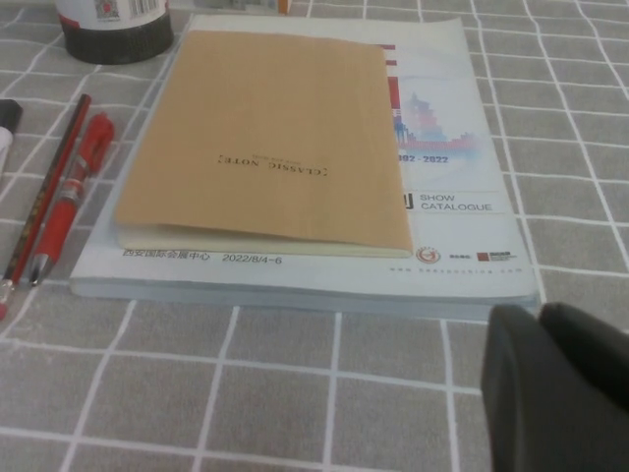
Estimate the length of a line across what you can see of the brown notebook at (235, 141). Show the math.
True size ≈ 14.1 cm
Opposite edges: (143, 139), (396, 147)
Size in the image = √((396 - 143)² + (147 - 139)²) = 253 px
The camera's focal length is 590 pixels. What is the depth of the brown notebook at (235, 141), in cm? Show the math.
Distance from the camera = focal length · true size / size in the image = 590 · 14.1 / 253 = 32.9 cm
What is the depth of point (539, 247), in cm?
30.9
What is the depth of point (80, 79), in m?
0.426
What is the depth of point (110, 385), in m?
0.246
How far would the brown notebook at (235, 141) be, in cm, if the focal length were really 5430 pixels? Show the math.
Distance from the camera = focal length · true size / size in the image = 5430 · 14.1 / 253 = 302.6 cm
